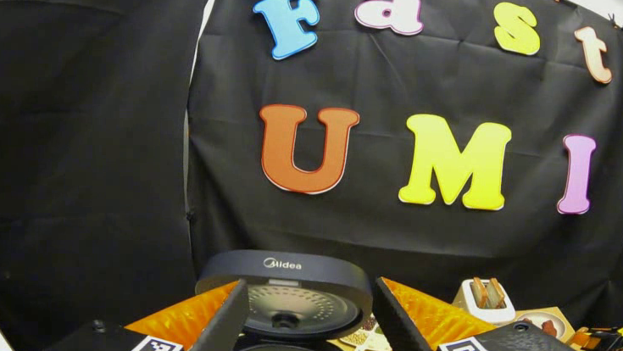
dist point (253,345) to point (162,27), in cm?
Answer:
99.6 cm
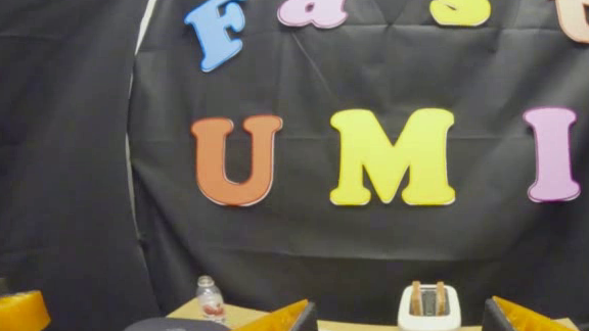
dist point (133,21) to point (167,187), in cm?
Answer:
70.9 cm
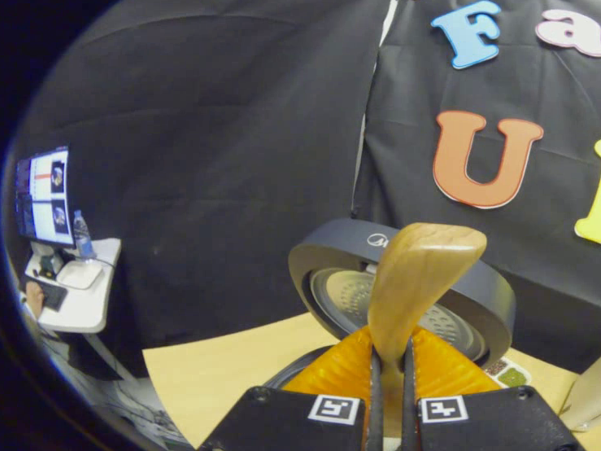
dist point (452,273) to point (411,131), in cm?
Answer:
78.2 cm
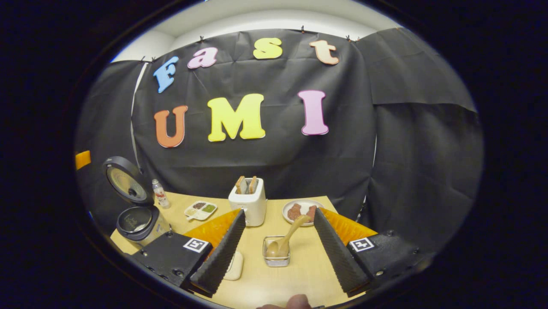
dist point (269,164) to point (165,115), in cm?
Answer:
85.3 cm
